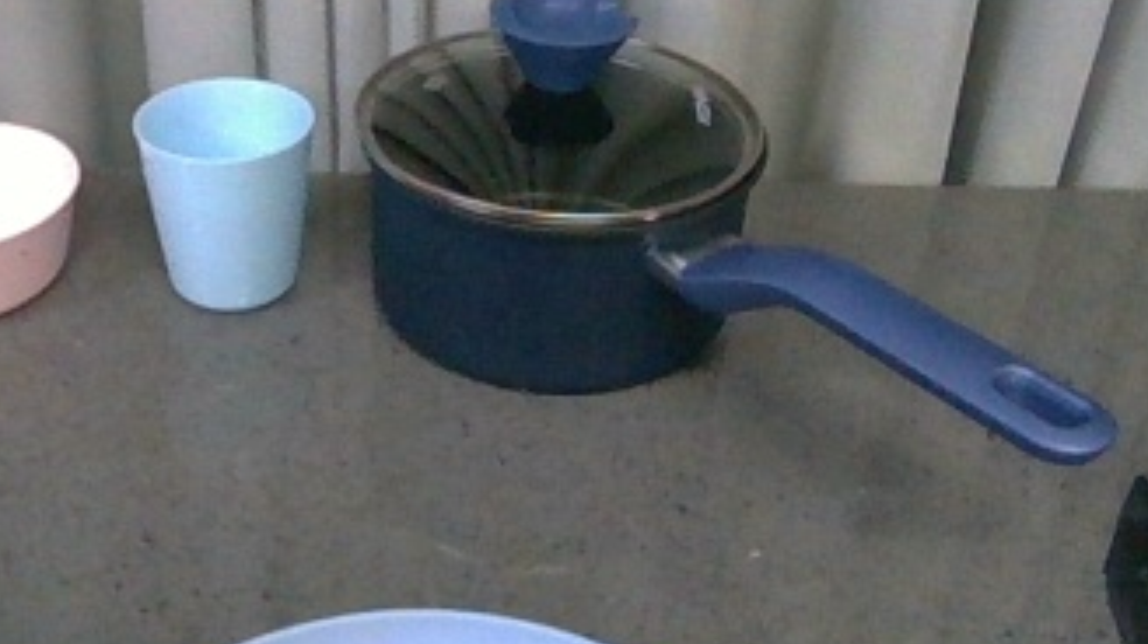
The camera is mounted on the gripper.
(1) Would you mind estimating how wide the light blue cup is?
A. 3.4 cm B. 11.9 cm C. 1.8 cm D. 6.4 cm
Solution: D
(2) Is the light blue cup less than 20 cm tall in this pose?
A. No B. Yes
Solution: B
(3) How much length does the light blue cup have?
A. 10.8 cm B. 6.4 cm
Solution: A
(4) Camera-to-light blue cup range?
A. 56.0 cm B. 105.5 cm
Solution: A
